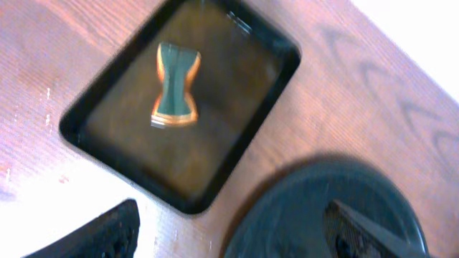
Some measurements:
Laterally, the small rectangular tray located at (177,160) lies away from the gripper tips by 2.7 inches left.
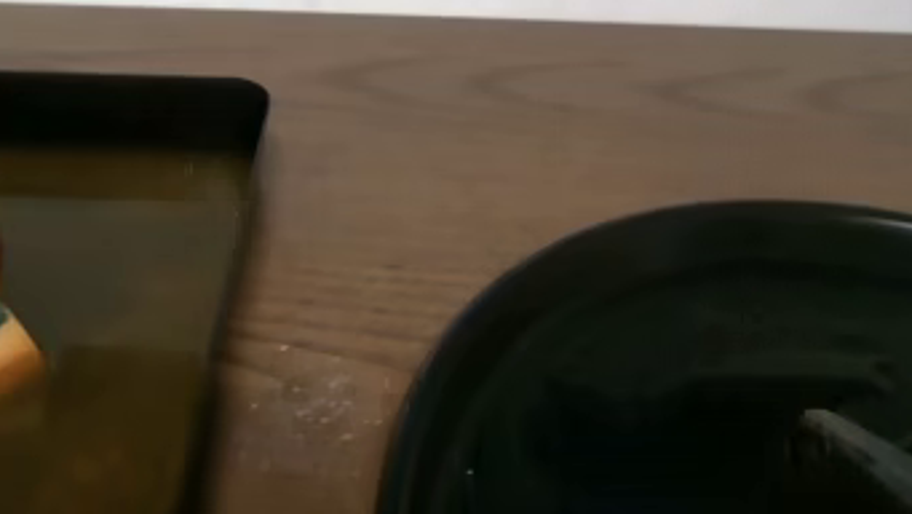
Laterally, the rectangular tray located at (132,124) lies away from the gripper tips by 4.6 inches left.
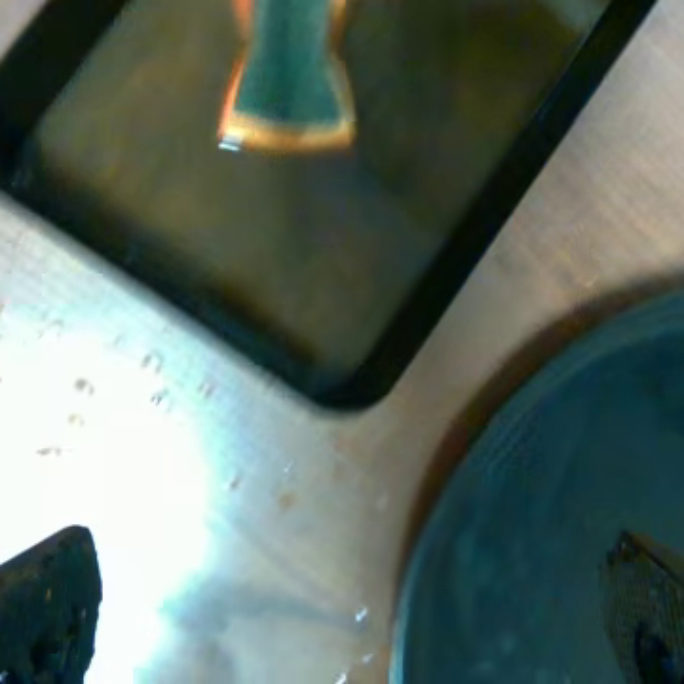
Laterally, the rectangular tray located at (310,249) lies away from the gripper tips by 0.7 inches left.
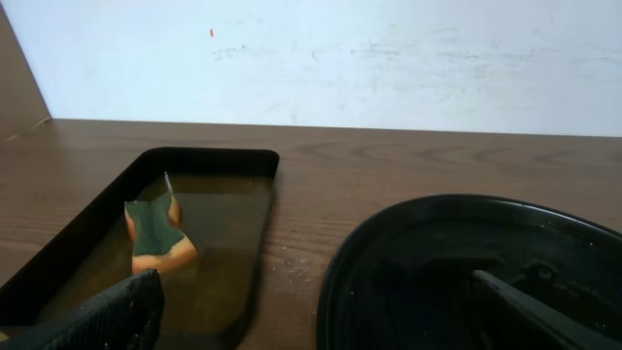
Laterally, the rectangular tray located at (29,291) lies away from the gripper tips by 9.0 inches left.
